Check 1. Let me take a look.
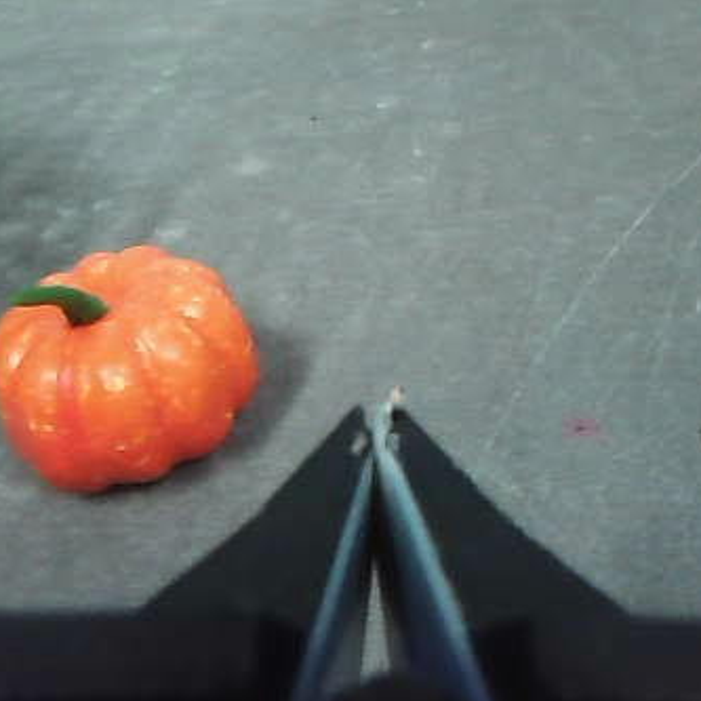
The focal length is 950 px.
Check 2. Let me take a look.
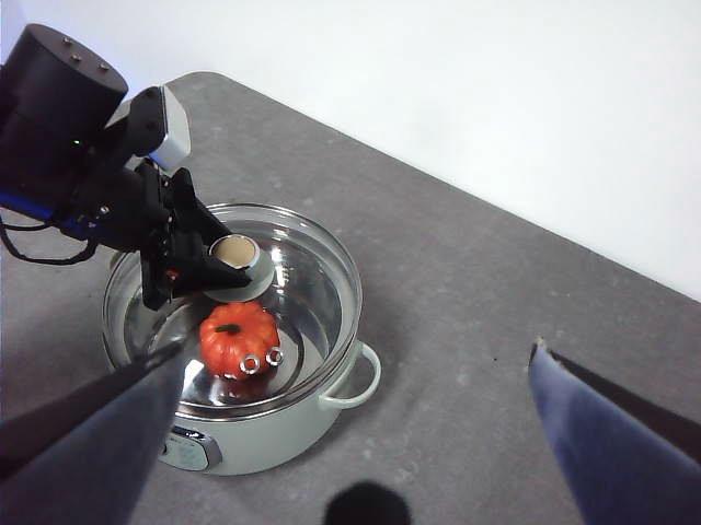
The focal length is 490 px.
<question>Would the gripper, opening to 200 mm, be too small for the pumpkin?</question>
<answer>no</answer>
